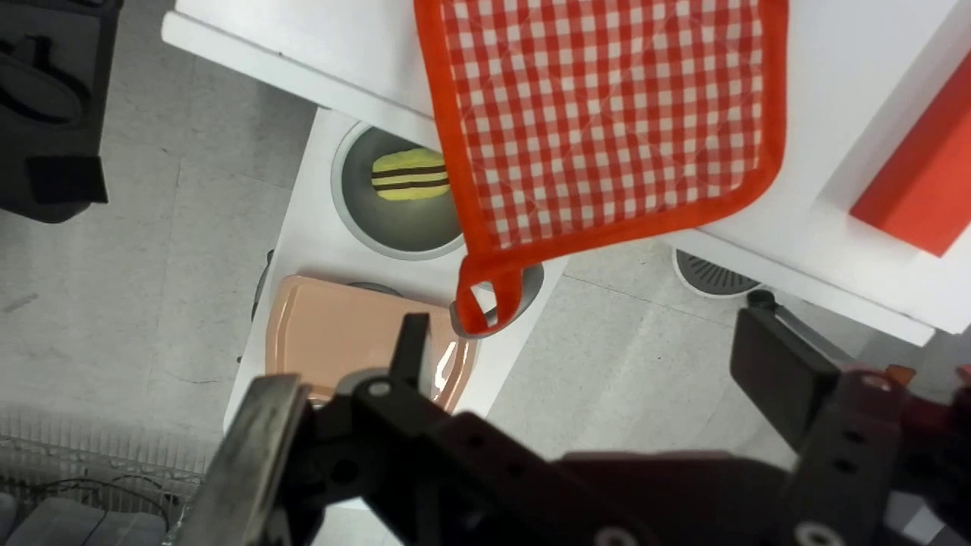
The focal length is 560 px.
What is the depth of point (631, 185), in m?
0.179
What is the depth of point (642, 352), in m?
1.201
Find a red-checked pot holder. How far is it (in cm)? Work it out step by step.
Position in the image: (608, 99)
Edge pixels: (447, 167), (778, 167)
Size in pixels = 778 - 447 = 331 px
True size ~ 10.5 cm
Distance = focal length * true size / size in pixels = 560 * 10.5 / 331 = 17.8 cm
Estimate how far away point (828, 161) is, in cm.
18.7
